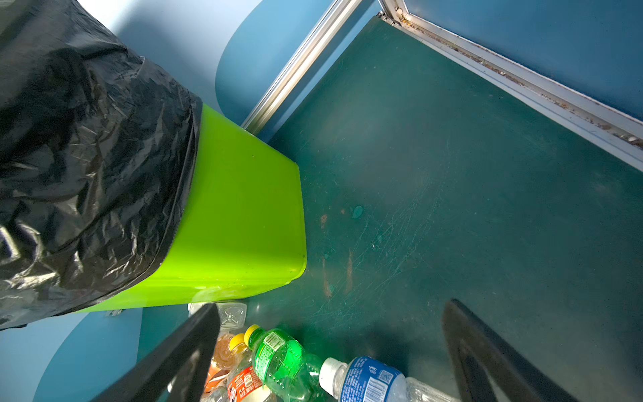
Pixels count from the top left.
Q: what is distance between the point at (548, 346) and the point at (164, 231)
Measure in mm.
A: Approximately 374 mm.
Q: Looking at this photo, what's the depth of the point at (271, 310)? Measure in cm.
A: Roughly 41.5 cm from the viewpoint.
